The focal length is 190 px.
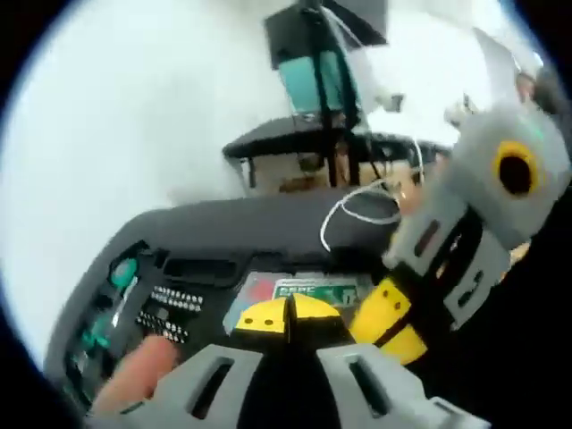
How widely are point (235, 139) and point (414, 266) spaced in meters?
1.250

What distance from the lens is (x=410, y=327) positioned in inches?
2.57

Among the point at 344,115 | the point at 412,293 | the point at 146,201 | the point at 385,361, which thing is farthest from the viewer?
the point at 146,201

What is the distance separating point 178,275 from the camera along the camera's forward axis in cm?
18.1

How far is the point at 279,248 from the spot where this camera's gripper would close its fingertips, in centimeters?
7.1

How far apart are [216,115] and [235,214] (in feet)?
2.952

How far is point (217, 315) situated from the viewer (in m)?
0.138

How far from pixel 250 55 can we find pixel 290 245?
173.9cm

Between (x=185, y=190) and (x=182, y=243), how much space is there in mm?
588

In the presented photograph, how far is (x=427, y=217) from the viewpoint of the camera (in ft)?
0.283

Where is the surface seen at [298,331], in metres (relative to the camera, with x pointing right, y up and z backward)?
(0.004, -0.049, -0.068)

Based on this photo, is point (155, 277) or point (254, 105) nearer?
point (155, 277)

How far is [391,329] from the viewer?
6.9cm

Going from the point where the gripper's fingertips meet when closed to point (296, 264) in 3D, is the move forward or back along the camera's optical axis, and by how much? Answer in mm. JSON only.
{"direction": "forward", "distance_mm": 50}

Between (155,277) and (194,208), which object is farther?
(194,208)

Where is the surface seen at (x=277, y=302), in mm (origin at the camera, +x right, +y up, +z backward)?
(-7, -48, -94)

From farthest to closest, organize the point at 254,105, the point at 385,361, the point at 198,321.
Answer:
1. the point at 254,105
2. the point at 198,321
3. the point at 385,361

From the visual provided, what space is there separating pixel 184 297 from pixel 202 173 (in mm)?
810

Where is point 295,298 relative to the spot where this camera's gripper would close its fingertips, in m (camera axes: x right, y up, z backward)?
(0.006, 0.003, 0.026)

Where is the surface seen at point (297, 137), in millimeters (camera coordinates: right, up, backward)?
(37, 366, -849)

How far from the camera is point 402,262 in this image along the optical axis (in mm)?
84

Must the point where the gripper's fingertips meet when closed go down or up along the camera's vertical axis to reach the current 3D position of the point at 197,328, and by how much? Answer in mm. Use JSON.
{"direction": "down", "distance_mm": 49}

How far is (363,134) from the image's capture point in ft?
0.923

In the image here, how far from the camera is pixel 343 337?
0.200ft

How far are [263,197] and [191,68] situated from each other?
0.879 m

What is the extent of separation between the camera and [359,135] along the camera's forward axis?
28.9 cm

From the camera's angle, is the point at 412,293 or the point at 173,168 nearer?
the point at 412,293
